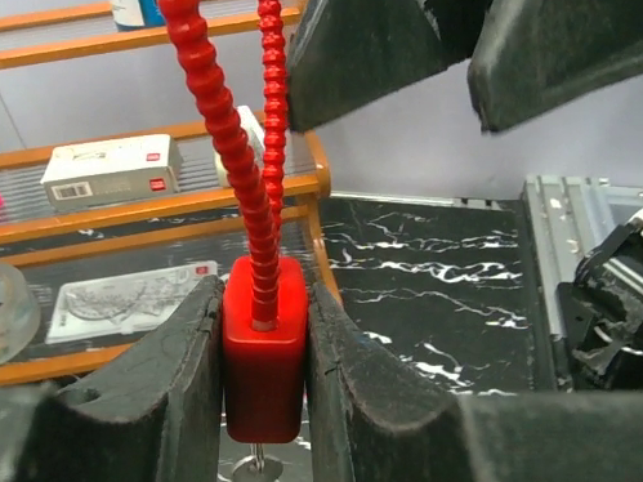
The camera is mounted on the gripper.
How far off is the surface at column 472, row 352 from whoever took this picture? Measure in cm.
Approximately 54.4 centimeters.
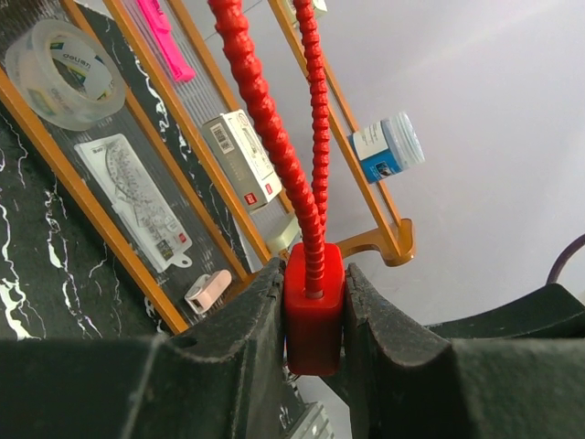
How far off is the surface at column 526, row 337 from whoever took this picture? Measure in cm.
Approximately 16.1 centimeters.
